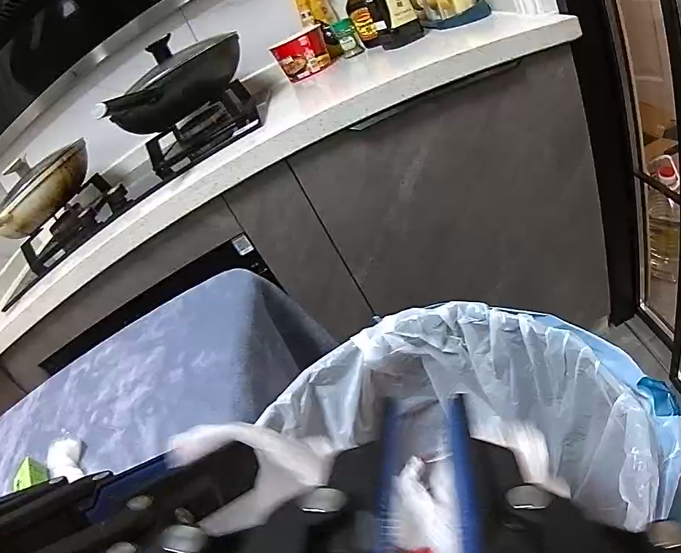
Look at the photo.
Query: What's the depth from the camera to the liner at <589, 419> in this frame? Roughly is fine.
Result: Estimated at 23cm.
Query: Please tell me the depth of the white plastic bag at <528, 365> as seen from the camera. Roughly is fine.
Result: It's roughly 26cm from the lens.
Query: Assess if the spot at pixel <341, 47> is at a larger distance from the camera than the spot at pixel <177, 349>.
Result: yep
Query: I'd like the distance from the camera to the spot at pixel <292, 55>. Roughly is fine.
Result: I'd say 93cm.
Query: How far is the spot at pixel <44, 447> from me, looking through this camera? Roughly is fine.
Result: Around 44cm.
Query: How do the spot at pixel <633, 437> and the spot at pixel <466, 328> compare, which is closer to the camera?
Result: I'd say the spot at pixel <633, 437>.
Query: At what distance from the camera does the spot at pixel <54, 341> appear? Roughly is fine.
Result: Looks like 80cm.
